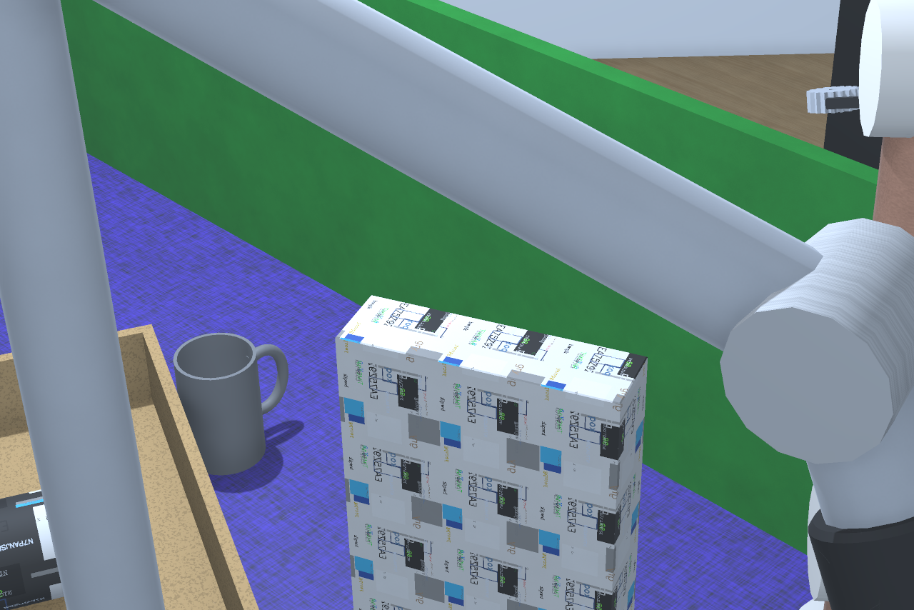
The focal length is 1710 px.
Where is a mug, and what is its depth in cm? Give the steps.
Pixel: (226, 399)
Edge pixels: (226, 333), (244, 470)
Apparent span = √((244 − 226)² + (470 − 333)²) = 138 px
Physical span ≈ 11.7 cm
Depth = focal length × physical span / apparent span = 1710 × 11.7 / 138 = 145.0 cm
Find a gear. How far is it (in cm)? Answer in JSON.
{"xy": [825, 93], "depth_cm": 145.7}
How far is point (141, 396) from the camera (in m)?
1.541
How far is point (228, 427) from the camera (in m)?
1.431
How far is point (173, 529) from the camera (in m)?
1.394
